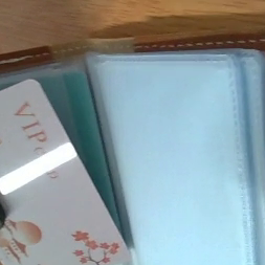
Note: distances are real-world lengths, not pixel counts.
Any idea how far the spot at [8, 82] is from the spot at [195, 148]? 7.7 cm.
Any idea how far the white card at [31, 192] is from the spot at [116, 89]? 5.2 cm.
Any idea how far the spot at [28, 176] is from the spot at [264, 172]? 8.3 cm.
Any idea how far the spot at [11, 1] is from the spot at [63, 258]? 11.3 cm.
